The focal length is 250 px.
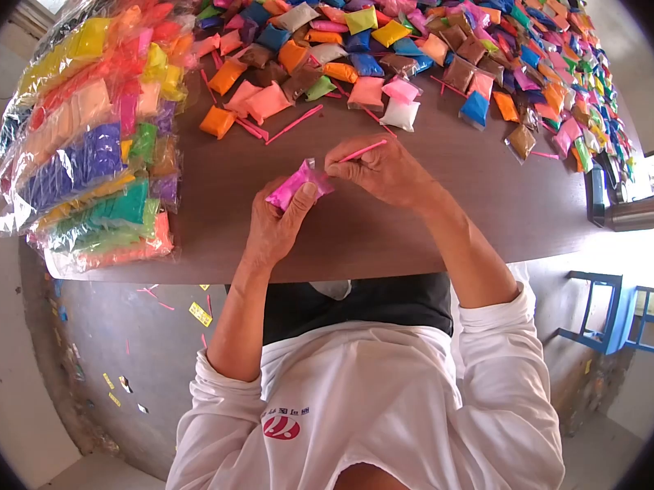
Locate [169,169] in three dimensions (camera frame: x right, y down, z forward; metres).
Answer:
(-0.229, -0.110, 0.301)

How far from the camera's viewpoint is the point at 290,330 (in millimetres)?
433

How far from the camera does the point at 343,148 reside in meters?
0.250

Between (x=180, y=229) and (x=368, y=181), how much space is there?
29.7 centimetres

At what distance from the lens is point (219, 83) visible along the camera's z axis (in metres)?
0.336

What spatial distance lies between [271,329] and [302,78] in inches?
16.95

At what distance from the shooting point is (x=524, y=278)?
2.185 ft

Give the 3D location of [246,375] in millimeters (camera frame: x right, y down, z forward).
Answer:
(-112, 185, 307)

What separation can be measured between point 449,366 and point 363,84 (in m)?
0.489

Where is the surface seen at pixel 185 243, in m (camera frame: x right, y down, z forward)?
(-0.223, -0.002, 0.351)

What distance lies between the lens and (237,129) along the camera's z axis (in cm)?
34.7

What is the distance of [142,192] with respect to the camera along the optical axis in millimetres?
255

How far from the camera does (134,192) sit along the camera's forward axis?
0.245 m

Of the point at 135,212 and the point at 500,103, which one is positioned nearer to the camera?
the point at 135,212

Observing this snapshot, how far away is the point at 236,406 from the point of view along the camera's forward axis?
0.873 ft

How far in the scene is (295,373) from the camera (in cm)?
34.2

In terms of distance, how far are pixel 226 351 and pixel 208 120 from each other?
0.349 metres

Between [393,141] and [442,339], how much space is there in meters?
0.354

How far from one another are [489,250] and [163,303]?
49.24 inches
